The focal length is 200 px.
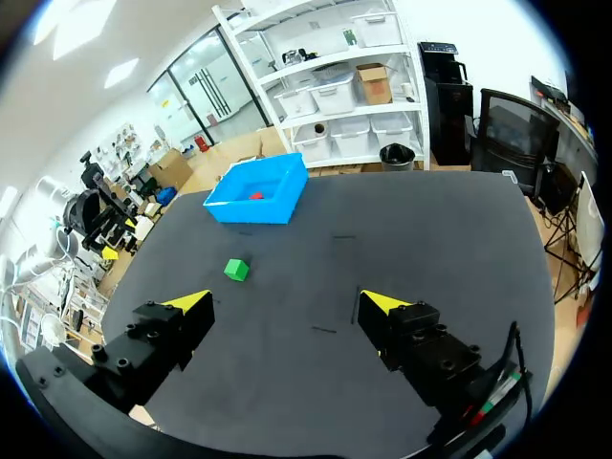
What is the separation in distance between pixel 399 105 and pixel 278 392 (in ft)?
4.773

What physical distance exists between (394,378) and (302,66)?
1.535m

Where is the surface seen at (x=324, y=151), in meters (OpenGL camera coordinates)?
(0.239, 0.576, -1.537)

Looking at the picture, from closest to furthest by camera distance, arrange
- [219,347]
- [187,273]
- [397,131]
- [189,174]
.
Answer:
1. [219,347]
2. [187,273]
3. [397,131]
4. [189,174]

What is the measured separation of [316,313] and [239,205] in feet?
0.863

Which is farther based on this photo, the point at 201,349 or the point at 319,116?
the point at 319,116

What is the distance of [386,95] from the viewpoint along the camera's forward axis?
3.332 ft

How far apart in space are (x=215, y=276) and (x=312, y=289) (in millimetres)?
216

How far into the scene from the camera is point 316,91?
110.3 centimetres

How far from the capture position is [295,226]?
40.6 cm

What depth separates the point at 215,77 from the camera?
9.058ft

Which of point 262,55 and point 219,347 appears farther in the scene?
point 262,55

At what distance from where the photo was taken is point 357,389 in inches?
6.85

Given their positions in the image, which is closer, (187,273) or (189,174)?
(187,273)

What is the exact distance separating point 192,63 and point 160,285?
4116 mm

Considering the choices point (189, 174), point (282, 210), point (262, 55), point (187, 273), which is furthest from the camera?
point (189, 174)

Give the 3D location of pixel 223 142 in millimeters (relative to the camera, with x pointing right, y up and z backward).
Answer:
(-1468, 1679, -3747)

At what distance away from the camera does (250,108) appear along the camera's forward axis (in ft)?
10.361

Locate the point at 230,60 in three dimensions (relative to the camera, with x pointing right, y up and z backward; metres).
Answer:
(-1.080, 2.763, -2.472)

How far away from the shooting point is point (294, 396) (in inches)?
7.60

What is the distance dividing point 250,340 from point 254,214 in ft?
0.835

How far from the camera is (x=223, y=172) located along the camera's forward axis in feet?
8.487

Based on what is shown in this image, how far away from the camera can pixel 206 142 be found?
152.99 inches
